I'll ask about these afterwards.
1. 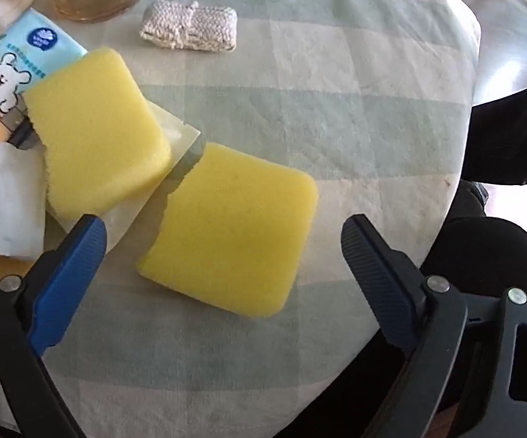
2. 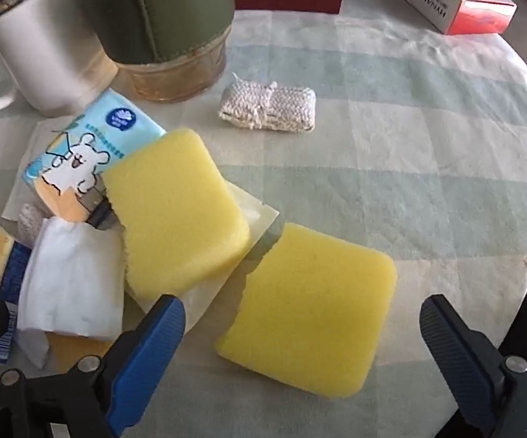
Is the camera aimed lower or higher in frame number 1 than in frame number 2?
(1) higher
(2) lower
2

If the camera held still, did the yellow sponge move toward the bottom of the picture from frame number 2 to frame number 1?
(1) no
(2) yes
1

